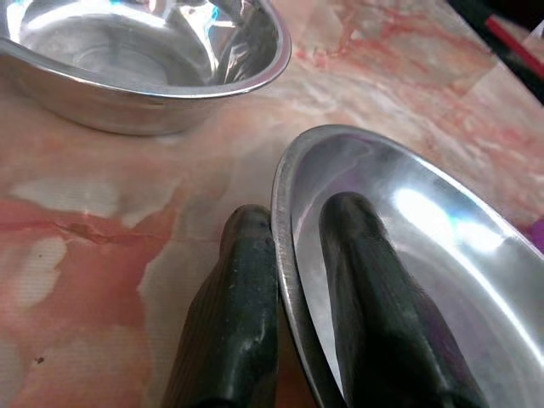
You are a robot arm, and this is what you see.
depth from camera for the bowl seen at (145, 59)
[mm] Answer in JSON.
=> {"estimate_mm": 177}
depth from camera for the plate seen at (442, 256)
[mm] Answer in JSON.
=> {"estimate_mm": 187}
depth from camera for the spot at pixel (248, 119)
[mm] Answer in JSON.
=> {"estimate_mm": 195}
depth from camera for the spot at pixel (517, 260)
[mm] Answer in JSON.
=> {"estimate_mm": 181}
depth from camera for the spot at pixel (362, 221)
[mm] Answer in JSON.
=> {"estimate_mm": 84}
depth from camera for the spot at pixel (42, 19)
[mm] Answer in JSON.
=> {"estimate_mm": 156}
